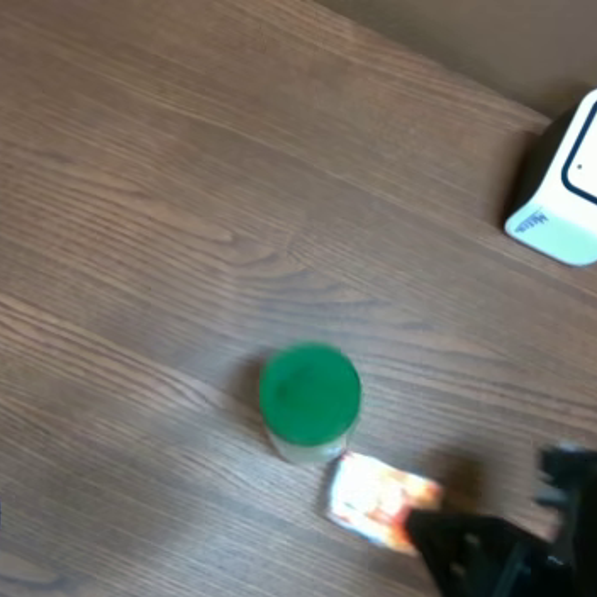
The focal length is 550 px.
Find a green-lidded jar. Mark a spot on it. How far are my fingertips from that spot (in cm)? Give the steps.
Where the fingertips would meet: at (255, 501), depth ≈ 9.5 cm
Green-lidded jar: at (311, 382), depth ≈ 35.0 cm
Forward = object depth − fingertip depth = 35.0 − 9.5 = 25.5 cm
Right of the fingertips ≈ 3.3 cm
Down from the fingertips ≈ 1.5 cm
Total distance = √(forward² + right² + down²) = √(25.5² + 3.3² + 1.5²) = 25.8 cm
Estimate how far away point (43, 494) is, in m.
0.390
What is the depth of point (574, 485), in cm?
32.8
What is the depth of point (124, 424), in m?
0.410
